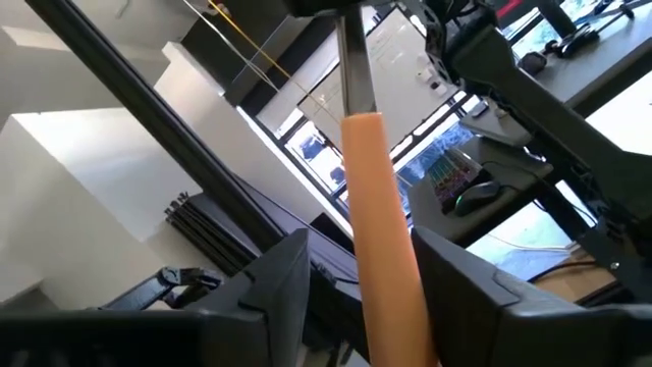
fingertip move to the orange handle at x=397, y=324	0.6 cm to the right; 0.5 cm down; 3.2 cm back
